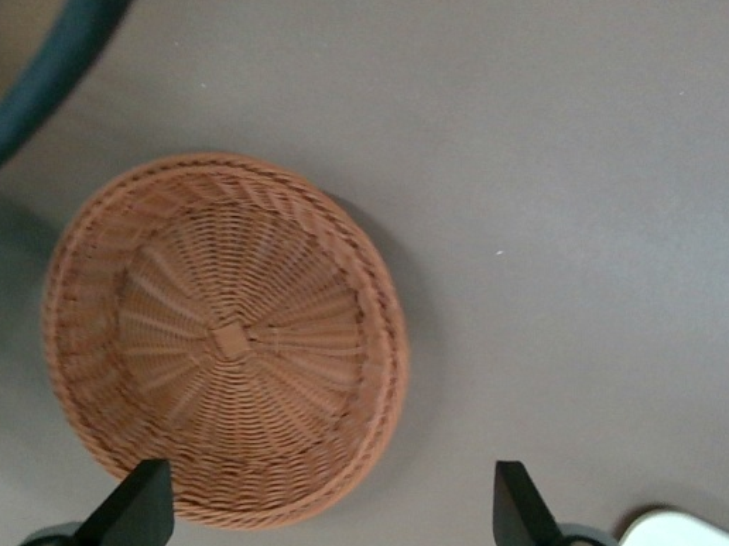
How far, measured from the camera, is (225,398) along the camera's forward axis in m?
0.46

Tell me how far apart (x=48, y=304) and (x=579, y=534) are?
0.44 meters

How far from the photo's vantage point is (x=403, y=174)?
423 millimetres

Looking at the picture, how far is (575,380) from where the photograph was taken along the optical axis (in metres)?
0.42

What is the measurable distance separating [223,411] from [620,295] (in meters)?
0.33

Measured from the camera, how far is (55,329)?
0.44 m

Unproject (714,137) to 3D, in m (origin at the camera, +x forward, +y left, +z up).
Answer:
(0.379, -0.245, 0.095)

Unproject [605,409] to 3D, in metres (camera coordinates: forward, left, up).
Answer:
(0.418, -0.188, -0.107)

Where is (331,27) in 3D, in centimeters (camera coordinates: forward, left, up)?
(41.9, 2.5, 18.5)

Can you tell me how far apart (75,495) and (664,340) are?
21.45 inches

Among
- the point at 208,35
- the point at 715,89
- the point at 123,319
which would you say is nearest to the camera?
the point at 715,89

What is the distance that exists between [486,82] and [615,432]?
28.6cm

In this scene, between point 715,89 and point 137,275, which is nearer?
point 715,89

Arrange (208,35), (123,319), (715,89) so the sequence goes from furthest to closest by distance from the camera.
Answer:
(123,319) > (208,35) > (715,89)

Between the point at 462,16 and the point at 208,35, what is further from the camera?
the point at 208,35

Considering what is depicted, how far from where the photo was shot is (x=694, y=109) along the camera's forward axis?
1.244 ft

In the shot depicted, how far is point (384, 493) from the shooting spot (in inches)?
18.22

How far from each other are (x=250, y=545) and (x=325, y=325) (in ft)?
0.76

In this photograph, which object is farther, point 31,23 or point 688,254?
point 31,23

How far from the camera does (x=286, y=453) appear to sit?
0.46m

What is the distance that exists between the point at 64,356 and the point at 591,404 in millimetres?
423

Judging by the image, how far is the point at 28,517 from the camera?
54.0 cm

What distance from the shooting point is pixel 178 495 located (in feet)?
1.46
